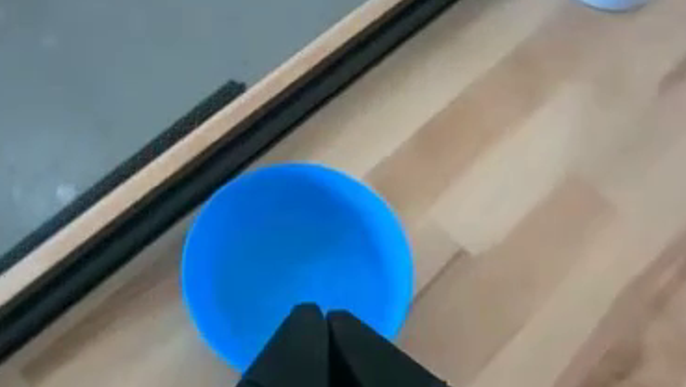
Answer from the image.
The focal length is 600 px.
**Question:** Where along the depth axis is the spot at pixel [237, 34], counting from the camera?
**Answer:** Its depth is about 142 centimetres.

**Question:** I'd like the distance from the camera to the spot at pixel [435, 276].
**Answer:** 37 centimetres.

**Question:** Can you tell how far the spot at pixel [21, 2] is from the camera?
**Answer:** About 137 centimetres from the camera.

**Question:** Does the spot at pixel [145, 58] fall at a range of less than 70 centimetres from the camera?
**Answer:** nope

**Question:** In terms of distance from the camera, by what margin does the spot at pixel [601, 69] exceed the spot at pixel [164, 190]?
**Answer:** by 10 centimetres

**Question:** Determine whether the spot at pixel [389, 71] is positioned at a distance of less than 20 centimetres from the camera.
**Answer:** nope

